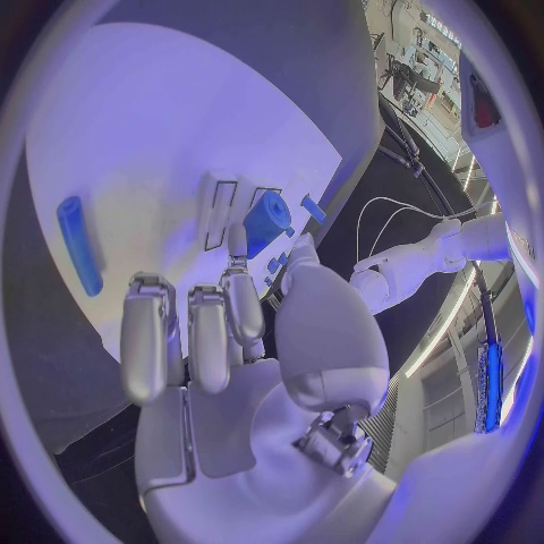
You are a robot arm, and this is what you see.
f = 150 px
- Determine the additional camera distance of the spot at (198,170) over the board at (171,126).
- Roughly 0.031 m
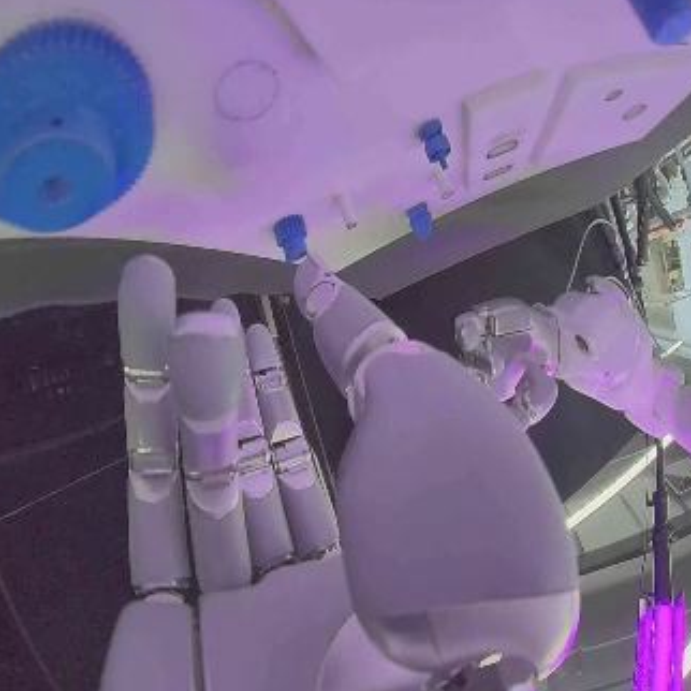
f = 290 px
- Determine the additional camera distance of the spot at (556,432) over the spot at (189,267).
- Roughly 0.918 m
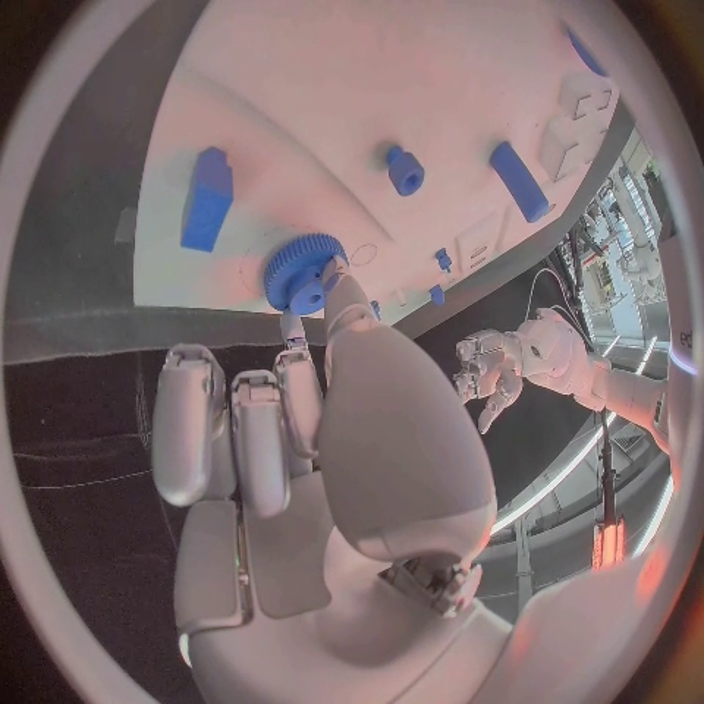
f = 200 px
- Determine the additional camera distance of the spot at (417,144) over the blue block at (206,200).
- Roughly 0.024 m
